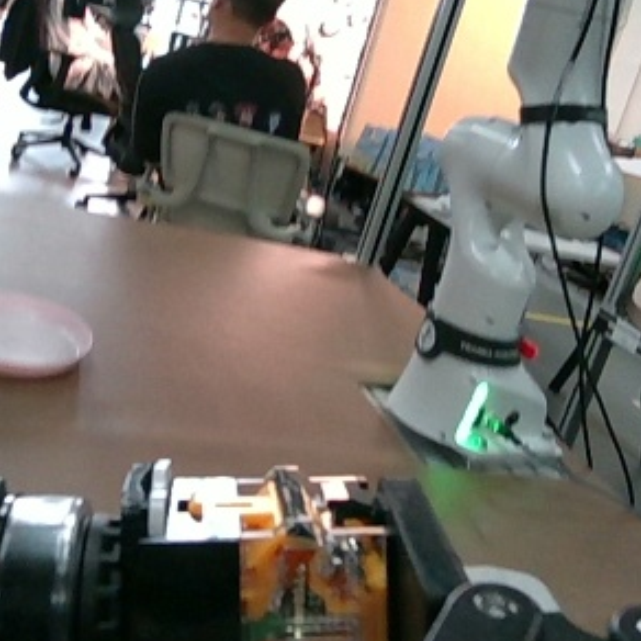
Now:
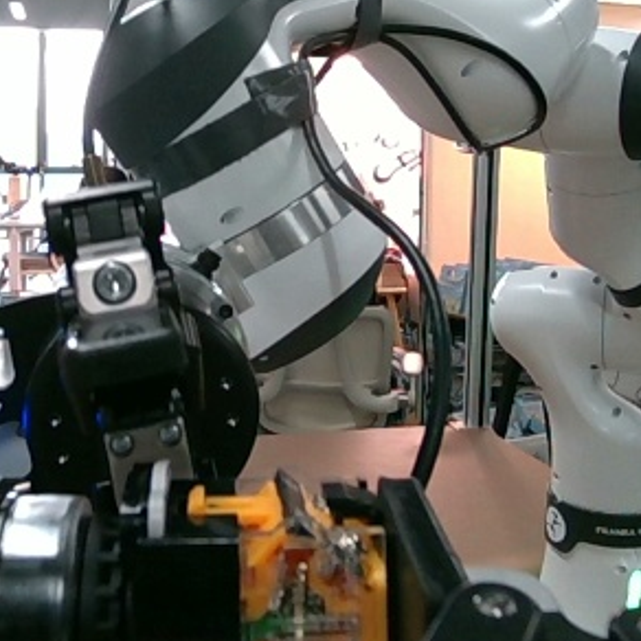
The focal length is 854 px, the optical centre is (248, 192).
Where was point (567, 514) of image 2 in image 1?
[439, 328]
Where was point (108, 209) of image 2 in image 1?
moved
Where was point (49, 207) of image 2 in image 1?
moved
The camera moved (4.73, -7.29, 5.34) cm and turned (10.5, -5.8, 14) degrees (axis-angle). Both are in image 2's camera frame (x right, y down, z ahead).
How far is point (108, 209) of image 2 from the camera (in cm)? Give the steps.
In image 1: it moved, so can't triangulate
Depth by eye: about 25.9 cm
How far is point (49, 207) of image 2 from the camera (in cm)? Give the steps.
In image 1: it moved, so can't triangulate
Depth by eye: about 25.7 cm
